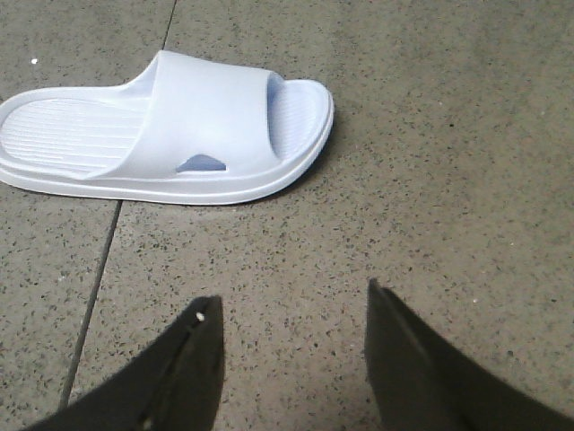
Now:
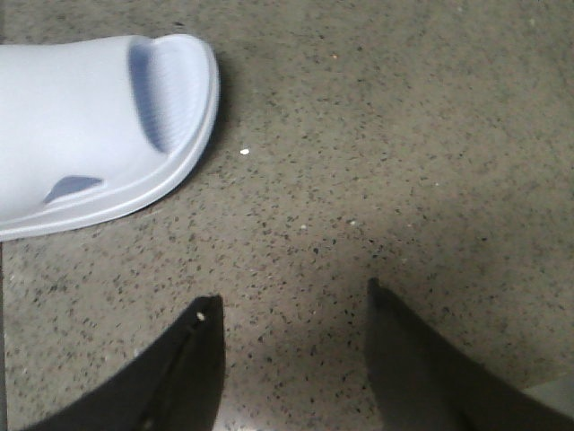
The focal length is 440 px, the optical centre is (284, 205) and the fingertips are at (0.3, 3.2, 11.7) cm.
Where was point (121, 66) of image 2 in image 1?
[260, 88]
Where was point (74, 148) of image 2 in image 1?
[214, 134]
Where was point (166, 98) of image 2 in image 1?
[286, 124]
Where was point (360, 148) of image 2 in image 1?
[443, 199]
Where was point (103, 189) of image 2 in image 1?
[224, 174]
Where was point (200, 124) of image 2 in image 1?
[312, 144]
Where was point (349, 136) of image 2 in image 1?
[435, 188]
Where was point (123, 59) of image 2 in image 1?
[262, 84]
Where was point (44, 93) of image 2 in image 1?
[202, 90]
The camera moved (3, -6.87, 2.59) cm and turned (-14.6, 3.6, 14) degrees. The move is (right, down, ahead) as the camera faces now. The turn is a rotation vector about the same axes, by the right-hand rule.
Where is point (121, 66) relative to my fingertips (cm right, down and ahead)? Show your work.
In image 1: (260, 88)
Lens distortion: small
Corrected for the turn = (260, 88) rotated by (14.6, -3.6, -14) degrees = (183, -30)
Disparity in y = -30 − 66 = -96 px
Pixels from centre = -30 − 205 = -235 px
Depth = (focal length × move down − pixels from centre × move ahead) / disparity = (440 × (-6.87) − (-235) × 2.59) / (-96) = (-3022.8 − (-608.65)) / (-96) = -2414.15 / (-96) = 25.1 cm
Right of the camera ≈ -9.2 cm
Down from the camera ≈ -7.8 cm
From the fingertips = (right, down, depth) − fingertips = (-9.2, -7.8, 25.1) − (0.3, 3.2, 11.7) = (-9.5, -11.0, 13.4) cm
Would closing now pinch that exact spot? no
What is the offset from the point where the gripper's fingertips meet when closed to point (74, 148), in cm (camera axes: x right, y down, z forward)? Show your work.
In image 1: (214, 134)
Lens distortion: small
Corrected for the turn = (214, 134) rotated by (14.6, -3.6, -14) degrees = (148, 36)
Disparity in y = 36 − 148 = -112 px
Pixels from centre = 36 − 205 = -169 px
Depth = (focal length × move down − pixels from centre × move ahead) / disparity = (440 × (-6.87) − (-169) × 2.59) / (-112) = (-3022.8 − (-437.71)) / (-112) = -2585.09 / (-112) = 23.1 cm
Right of the camera ≈ -10.8 cm
Down from the camera ≈ -2.9 cm
From the fingertips = (right, down, depth) − fingertips = (-10.8, -2.9, 23.1) − (0.3, 3.2, 11.7) = (-11.1, -6.1, 11.4) cm
Would closing now pinch that exact spot? no
